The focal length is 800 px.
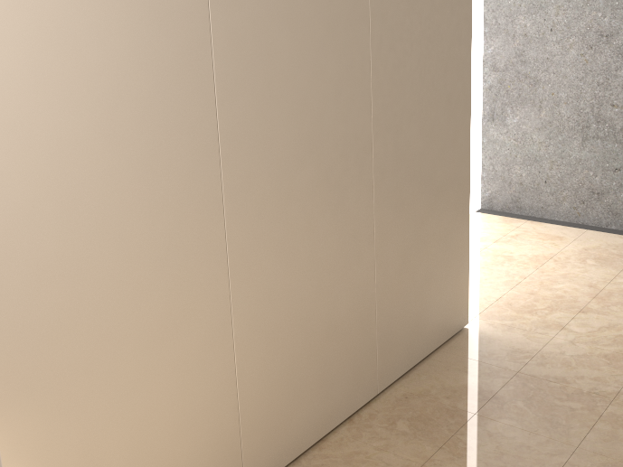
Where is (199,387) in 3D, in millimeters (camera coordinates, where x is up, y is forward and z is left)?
(-458, 2420, 335)

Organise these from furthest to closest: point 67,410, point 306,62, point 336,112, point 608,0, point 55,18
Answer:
point 608,0, point 336,112, point 306,62, point 67,410, point 55,18

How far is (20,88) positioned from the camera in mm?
1780

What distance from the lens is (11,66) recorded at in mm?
1753

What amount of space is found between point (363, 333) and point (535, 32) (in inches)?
113

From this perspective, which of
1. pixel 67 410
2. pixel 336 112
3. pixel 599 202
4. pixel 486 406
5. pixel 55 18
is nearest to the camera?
pixel 55 18

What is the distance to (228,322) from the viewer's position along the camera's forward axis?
248 centimetres

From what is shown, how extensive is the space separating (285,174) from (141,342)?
2.37ft

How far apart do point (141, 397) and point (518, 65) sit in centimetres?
384

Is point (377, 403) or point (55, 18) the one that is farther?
point (377, 403)

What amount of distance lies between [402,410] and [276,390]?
68 centimetres

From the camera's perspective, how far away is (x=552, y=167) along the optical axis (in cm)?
530

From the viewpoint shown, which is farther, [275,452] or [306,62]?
[275,452]

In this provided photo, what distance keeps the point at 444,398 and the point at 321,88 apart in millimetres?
1386

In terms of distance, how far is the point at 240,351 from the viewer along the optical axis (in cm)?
255

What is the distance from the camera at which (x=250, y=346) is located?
2583 millimetres

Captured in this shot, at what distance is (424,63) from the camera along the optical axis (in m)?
3.17

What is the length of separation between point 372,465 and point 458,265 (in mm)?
1172

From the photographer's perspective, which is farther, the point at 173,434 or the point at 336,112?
the point at 336,112

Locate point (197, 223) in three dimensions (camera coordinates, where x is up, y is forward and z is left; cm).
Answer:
(3, 230, 33)

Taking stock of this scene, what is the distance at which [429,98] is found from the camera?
10.6 feet

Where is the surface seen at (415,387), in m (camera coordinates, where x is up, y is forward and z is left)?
(-0.64, 3.35, -0.43)

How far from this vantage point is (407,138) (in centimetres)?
315
